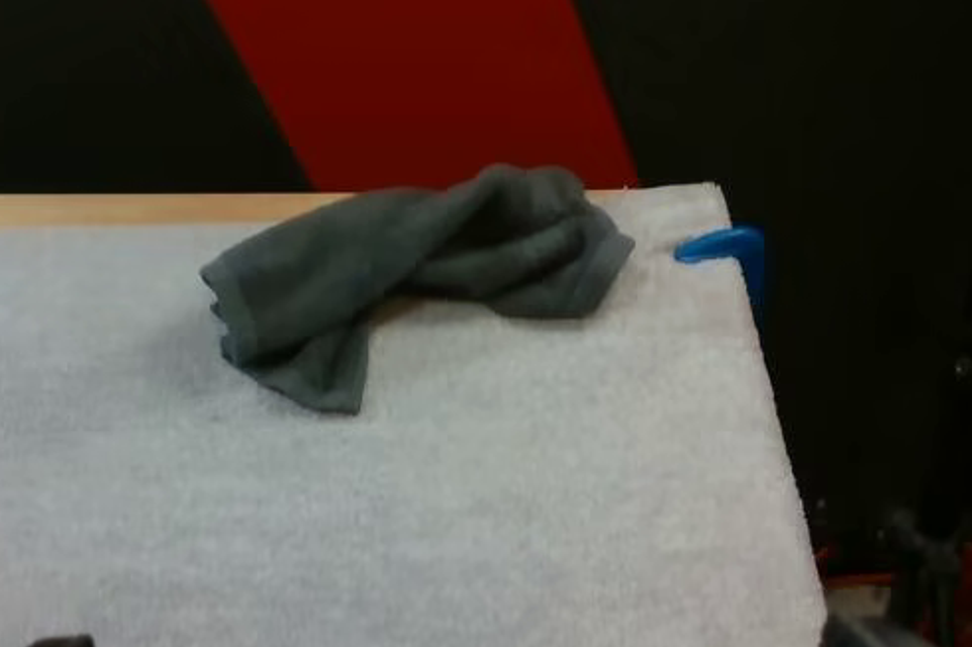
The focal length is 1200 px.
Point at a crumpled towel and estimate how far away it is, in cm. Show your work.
Position in the image: (402, 274)
Edge pixels: (223, 357), (592, 203)
Size in the image = sqrt((592 - 223)^2 + (357 - 203)^2) = 400 px
True size ≈ 24.1 cm
Depth = focal length * true size / size in the image = 1200 * 24.1 / 400 = 72.3 cm
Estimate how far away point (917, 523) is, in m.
1.122
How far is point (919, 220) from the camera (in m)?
1.110
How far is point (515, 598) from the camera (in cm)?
54.0
